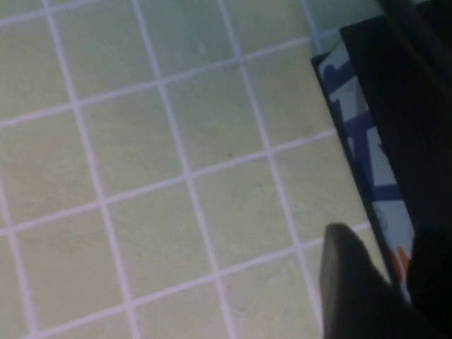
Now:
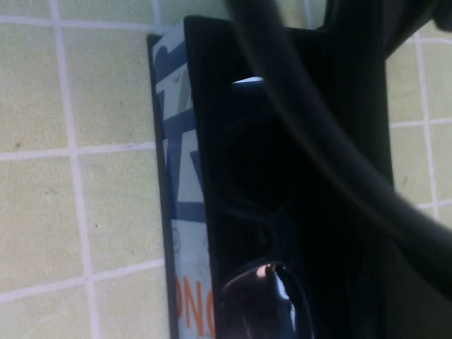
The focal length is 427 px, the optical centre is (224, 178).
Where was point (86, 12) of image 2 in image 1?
[259, 42]
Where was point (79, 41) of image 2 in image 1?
[258, 66]
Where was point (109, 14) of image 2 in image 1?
[276, 37]
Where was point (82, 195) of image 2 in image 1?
[281, 184]
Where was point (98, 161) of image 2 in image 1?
[288, 155]
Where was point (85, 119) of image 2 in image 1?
[273, 124]
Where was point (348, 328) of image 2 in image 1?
out of view
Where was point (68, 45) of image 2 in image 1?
[251, 72]
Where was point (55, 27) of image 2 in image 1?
[239, 61]
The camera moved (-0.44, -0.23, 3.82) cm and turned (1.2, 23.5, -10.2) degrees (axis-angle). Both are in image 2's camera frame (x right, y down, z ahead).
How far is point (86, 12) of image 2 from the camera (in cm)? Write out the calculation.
In image 1: (259, 42)
Lens distortion: small
Corrected for the turn = (259, 42) rotated by (-1.2, -23.5, 10.2) degrees = (104, 39)
Disparity in y = 39 - 12 = 27 px
Pixels from centre = 39 - 178 = -139 px
Depth = (focal length · move down - pixels from centre · move ahead) / disparity = (427 · (-0.23) - (-139) · 3.82) / 27 = (-98.21 - (-530.98)) / 27 = 432.77 / 27 = 16.0 cm
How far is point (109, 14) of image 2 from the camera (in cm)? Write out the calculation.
In image 1: (276, 37)
Lens distortion: small
Corrected for the turn = (276, 37) rotated by (-1.2, -23.5, 10.2) degrees = (123, 39)
Disparity in y = 39 - 14 = 25 px
Pixels from centre = 39 - 178 = -139 px
Depth = (focal length · move down - pixels from centre · move ahead) / disparity = (427 · (-0.23) - (-139) · 3.82) / 25 = (-98.21 - (-530.98)) / 25 = 432.77 / 25 = 17.3 cm
